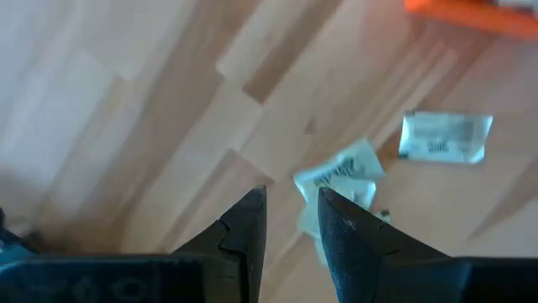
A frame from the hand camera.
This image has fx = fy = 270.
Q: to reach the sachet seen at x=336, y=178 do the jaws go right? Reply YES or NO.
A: YES
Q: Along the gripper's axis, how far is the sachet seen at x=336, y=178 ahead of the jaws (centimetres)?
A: ~9.1 cm
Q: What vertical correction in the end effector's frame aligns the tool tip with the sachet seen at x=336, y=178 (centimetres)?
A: down: 3.2 cm
